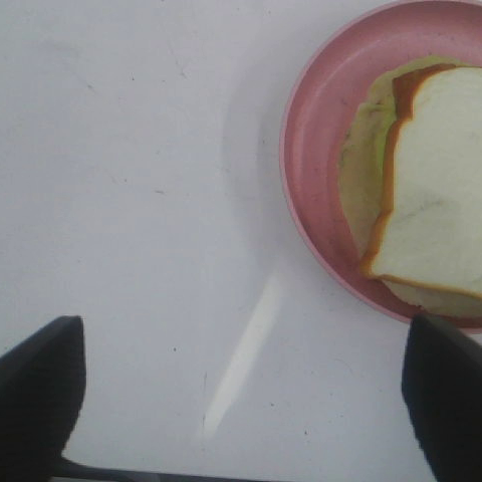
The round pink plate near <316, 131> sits 23.4 cm from the gripper's fingertips.
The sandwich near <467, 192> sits 20.9 cm from the gripper's fingertips.
